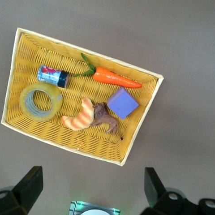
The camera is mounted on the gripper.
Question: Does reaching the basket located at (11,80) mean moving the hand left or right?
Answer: Left.

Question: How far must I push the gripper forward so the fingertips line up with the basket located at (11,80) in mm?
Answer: About 320 millimeters.

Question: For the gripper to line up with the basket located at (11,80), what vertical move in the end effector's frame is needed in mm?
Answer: Up 98 millimeters.

